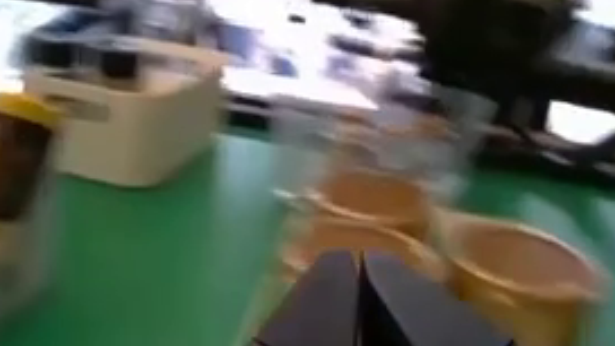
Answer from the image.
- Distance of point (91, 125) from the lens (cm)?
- 59.2 centimeters
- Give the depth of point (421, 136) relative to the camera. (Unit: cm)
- 62.5 centimeters
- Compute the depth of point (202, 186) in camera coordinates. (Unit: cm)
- 60.8 centimeters
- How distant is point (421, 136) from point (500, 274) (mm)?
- 354 millimeters
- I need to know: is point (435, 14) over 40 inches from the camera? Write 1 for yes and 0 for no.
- 0
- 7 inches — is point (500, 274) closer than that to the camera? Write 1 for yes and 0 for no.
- 0
